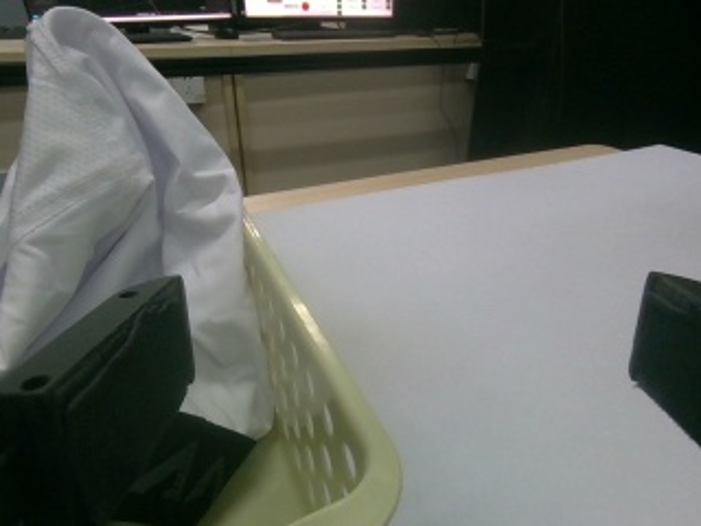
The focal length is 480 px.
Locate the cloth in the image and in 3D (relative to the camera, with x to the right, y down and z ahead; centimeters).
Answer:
(187, 472), at (-5.6, 7.2, 16.3)

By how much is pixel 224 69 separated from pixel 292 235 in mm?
1155

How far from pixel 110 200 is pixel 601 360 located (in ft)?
0.823

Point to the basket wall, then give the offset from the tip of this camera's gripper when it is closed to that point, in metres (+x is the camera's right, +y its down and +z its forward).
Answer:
[327,437], offset (-0.020, 0.042, 0.019)

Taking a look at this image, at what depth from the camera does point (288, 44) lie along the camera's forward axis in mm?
1435

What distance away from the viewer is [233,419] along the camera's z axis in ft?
0.623

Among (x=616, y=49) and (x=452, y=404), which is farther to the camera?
(x=616, y=49)

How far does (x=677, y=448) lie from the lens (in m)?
0.201

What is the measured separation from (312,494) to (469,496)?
63 millimetres

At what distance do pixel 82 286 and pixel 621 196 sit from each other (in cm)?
48.6

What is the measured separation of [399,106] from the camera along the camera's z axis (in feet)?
5.777

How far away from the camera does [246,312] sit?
194mm

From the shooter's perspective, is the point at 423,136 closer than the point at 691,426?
No

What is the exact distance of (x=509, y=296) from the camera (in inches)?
12.22

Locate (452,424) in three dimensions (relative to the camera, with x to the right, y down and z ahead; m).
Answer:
(0.046, 0.073, 0.214)

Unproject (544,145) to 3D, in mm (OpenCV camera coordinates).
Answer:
(629, -381, 1520)

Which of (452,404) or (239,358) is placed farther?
(452,404)

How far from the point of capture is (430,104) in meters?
1.821

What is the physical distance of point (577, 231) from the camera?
402mm
